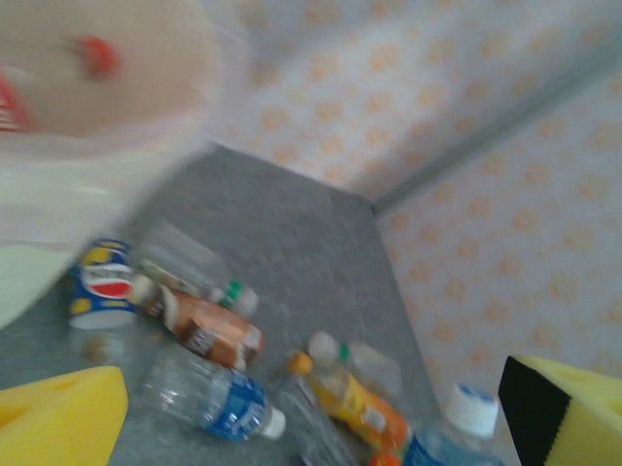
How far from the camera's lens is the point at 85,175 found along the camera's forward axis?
0.144 metres

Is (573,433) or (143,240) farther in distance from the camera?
(143,240)

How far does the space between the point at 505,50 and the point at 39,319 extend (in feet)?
2.494

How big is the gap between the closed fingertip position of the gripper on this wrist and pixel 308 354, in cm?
50.4

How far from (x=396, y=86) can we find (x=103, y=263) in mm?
532

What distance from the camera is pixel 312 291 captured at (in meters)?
0.657

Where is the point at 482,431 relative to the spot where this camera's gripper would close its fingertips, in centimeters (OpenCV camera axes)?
(11.4, 9.5, 15.4)

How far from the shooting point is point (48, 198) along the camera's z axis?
132 millimetres

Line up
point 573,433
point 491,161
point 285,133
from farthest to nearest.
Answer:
point 491,161 → point 285,133 → point 573,433

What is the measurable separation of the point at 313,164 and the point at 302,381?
455 millimetres

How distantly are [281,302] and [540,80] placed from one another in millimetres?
639

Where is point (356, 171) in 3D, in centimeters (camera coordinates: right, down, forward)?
(11.1, -13.9, 85.2)

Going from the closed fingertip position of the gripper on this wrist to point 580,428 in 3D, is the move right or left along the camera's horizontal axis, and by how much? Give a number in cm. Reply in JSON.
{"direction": "right", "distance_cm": 4.7}

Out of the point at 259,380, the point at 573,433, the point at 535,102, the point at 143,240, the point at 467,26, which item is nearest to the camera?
the point at 573,433

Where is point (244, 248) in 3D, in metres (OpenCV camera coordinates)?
(-0.096, 0.022, 0.597)

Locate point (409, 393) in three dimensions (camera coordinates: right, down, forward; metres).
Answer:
(0.191, 0.296, 0.703)

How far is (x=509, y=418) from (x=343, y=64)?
0.584 m

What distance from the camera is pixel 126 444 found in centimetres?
36.8

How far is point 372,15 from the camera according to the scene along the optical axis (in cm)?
52.4

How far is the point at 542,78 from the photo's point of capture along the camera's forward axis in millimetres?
714

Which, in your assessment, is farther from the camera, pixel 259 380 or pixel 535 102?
pixel 535 102

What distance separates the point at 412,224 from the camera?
92.7 cm

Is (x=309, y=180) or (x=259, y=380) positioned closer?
(x=259, y=380)

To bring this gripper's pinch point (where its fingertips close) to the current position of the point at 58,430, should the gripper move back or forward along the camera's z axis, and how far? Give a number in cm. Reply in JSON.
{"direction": "back", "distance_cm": 2.1}

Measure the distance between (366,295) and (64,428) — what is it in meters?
0.711

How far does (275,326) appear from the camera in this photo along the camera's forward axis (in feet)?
1.849

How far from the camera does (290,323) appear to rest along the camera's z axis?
585 mm
